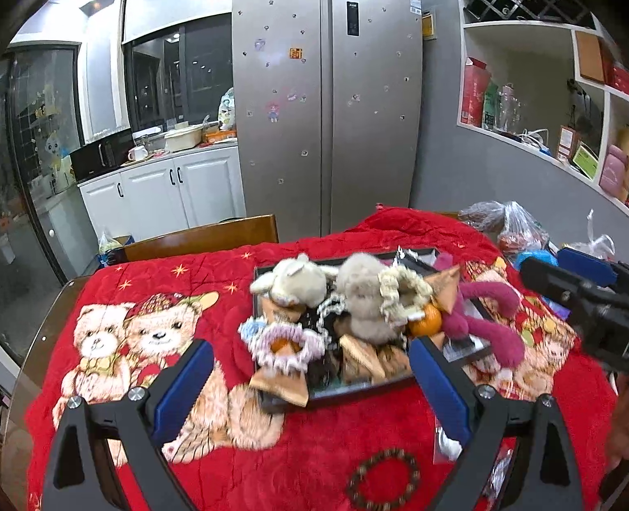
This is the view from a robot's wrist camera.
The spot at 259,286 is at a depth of 29 centimetres.
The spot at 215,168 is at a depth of 144 centimetres.
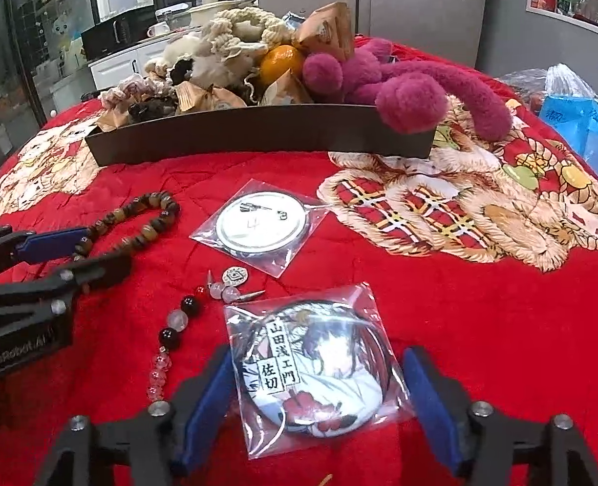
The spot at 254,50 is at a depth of 20 centimetres.
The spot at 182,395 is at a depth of 8 centimetres.
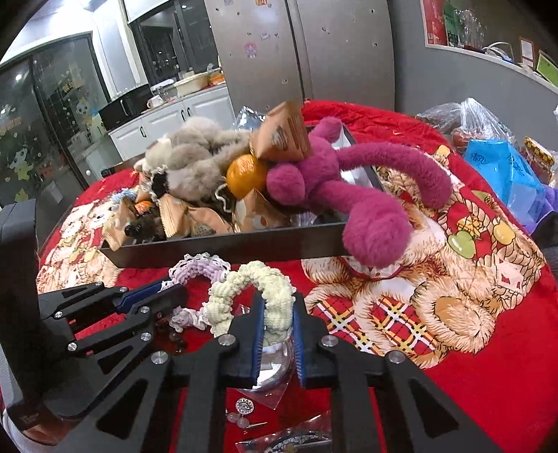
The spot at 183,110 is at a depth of 140 centimetres.
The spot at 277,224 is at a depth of 19 centimetres.
